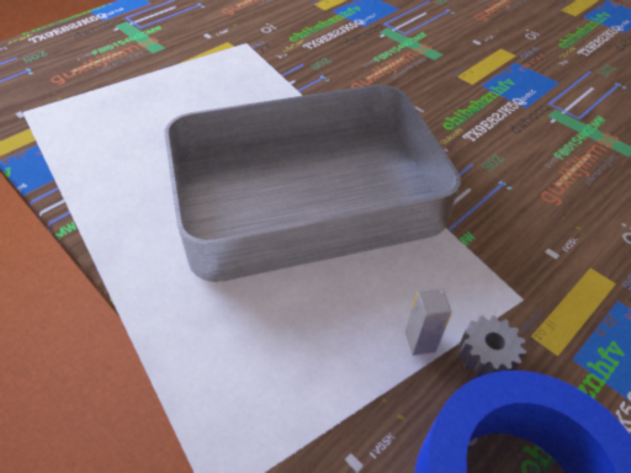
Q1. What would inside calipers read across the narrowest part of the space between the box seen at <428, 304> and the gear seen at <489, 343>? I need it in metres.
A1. 0.015

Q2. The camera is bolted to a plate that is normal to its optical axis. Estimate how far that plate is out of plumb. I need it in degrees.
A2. 50

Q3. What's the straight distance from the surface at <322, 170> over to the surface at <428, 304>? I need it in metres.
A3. 0.192

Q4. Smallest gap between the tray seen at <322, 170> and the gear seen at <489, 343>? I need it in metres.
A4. 0.088

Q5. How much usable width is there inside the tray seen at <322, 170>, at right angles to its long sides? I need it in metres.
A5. 0.147

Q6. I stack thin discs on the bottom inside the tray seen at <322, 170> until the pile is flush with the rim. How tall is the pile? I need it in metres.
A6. 0.042

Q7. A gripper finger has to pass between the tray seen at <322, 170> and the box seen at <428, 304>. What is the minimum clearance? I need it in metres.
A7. 0.077

